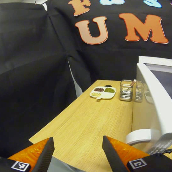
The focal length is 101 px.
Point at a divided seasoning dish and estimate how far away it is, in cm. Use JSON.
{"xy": [103, 92], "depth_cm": 61.9}
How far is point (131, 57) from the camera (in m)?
0.688
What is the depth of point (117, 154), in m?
0.087
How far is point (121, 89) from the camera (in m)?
0.539
